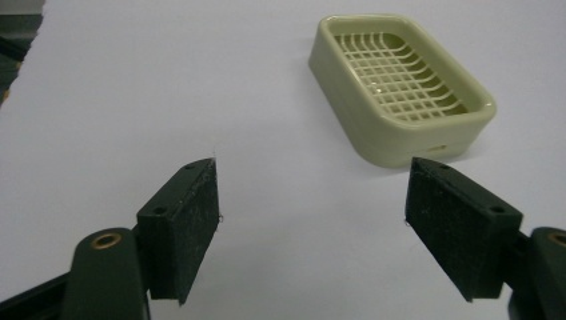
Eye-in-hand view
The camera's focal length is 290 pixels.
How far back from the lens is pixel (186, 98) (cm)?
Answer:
Approximately 19.7 cm.
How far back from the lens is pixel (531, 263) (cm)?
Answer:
Approximately 6.1 cm.
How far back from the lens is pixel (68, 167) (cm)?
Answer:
Approximately 15.6 cm.
